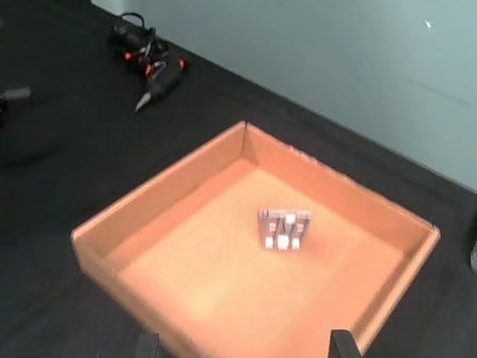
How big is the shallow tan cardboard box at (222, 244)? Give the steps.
Physical span ≈ 20.0 cm
Edges: (139, 188), (368, 343)
Span in the image = √((368 − 139)² + (343 − 188)²) = 277 px
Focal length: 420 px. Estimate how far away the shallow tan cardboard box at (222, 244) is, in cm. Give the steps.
Depth = focal length × physical span / span in the image = 420 × 20.0 / 277 = 30.3 cm
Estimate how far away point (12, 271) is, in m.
0.322
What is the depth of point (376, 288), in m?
0.334
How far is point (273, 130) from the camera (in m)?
0.473
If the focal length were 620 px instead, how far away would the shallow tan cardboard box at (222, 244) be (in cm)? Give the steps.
Depth = focal length × physical span / span in the image = 620 × 20.0 / 277 = 44.8 cm
